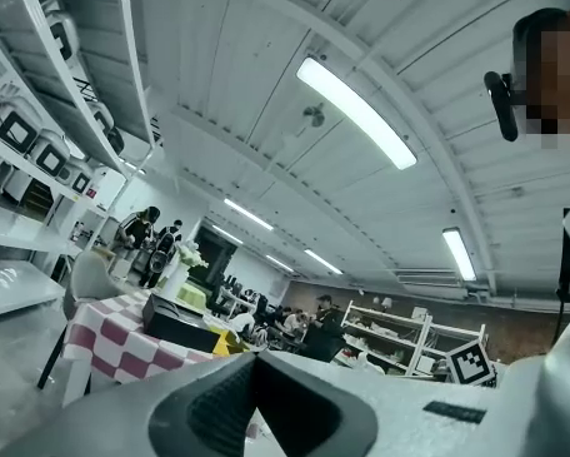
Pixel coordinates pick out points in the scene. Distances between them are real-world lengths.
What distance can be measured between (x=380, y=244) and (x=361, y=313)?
1.903m

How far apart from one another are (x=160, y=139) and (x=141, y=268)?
4.202 meters

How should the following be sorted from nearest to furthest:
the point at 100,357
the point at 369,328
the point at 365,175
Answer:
the point at 100,357
the point at 365,175
the point at 369,328

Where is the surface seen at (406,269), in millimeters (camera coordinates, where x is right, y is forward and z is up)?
(2698, 3846, -817)

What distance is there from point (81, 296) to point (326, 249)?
194.67 inches

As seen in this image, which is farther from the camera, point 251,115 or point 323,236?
point 323,236

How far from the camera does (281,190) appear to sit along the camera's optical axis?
3.600m

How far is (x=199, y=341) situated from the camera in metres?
0.526

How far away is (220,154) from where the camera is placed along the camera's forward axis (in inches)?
130.61

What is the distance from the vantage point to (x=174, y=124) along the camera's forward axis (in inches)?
109.56

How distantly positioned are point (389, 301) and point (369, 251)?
142.2 centimetres

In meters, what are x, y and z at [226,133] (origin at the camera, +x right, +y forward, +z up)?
(-0.833, 2.699, 1.470)

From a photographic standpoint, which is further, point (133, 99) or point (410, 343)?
point (410, 343)

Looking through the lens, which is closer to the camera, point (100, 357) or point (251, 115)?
point (100, 357)

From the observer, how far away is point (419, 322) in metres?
3.042

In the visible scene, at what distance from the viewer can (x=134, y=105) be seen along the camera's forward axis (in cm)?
112.8

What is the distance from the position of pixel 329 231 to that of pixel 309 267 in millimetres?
1641

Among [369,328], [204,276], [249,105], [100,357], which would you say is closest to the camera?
[100,357]

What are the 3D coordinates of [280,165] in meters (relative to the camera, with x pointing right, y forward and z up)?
(-0.055, 2.998, 0.991)

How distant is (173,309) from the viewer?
55.9 centimetres

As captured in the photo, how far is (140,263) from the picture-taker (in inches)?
168.30

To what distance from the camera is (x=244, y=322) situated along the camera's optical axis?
3.666 meters

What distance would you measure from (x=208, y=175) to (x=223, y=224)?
1.545 m
